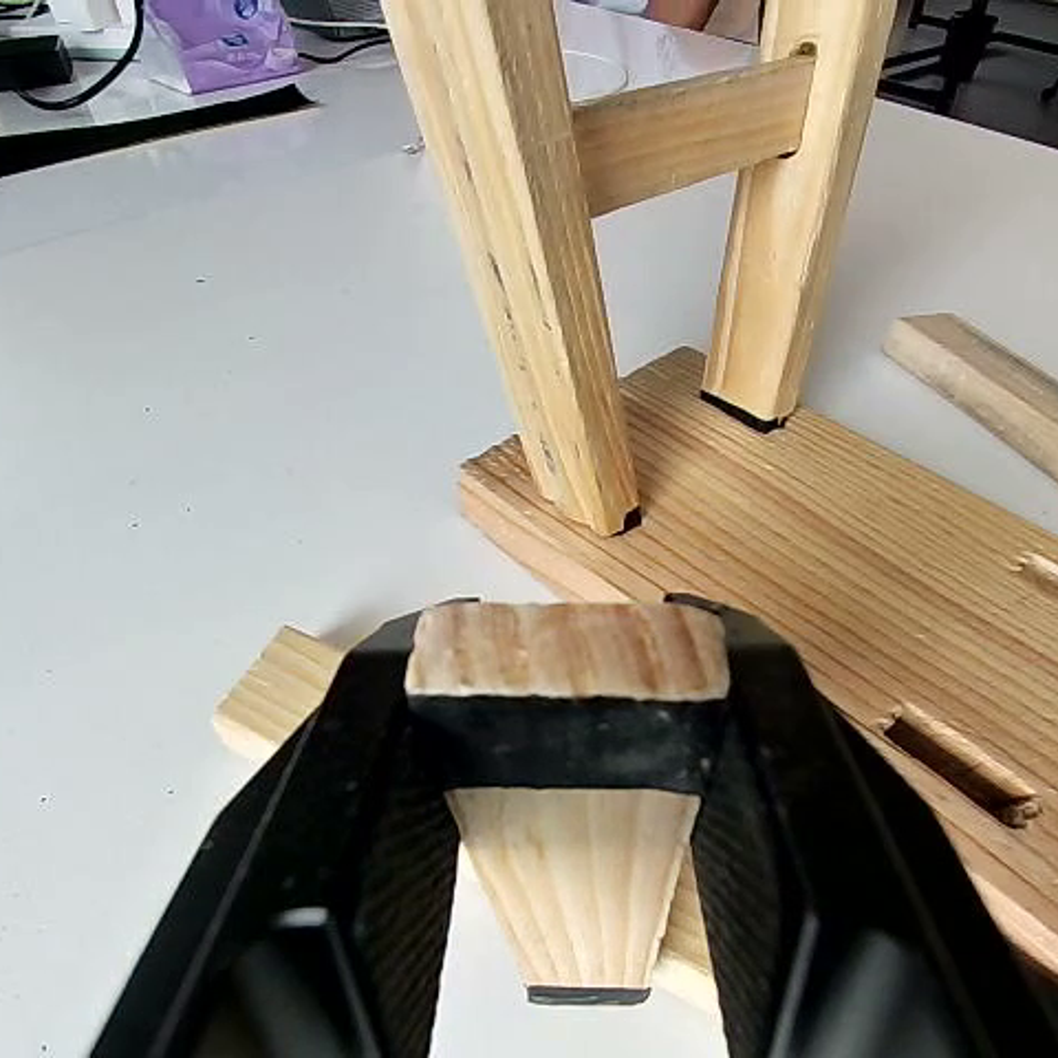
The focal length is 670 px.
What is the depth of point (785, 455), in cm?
26.2
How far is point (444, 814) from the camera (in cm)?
7.6
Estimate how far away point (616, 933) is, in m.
0.106
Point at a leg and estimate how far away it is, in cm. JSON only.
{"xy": [787, 210], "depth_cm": 22.5}
